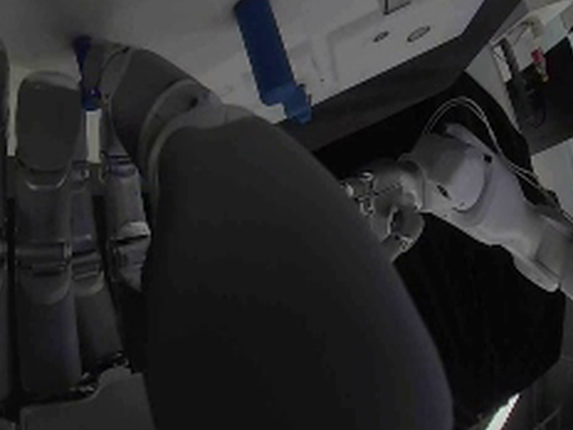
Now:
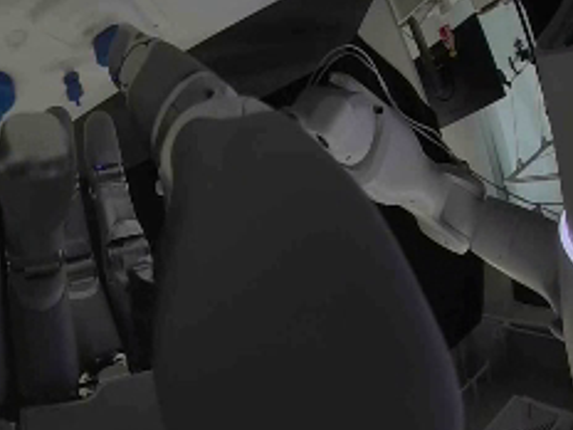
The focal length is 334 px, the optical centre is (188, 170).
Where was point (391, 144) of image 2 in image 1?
[497, 190]
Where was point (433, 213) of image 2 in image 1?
[528, 253]
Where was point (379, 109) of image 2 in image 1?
[488, 158]
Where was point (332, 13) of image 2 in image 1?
[449, 61]
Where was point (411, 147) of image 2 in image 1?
[513, 191]
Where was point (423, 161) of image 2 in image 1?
[523, 204]
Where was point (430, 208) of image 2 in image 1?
[527, 248]
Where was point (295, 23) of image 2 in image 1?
[420, 71]
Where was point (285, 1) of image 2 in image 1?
[420, 57]
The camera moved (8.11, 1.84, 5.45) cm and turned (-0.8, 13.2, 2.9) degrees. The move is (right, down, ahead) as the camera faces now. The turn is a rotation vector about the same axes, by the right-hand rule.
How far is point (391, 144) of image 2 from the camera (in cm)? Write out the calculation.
Same point in image 1: (497, 190)
Lens distortion: too large to triangulate
Depth by eye: about 41.6 cm
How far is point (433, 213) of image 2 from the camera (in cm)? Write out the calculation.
Same point in image 1: (528, 253)
Lens distortion: too large to triangulate
Depth by eye: about 46.0 cm
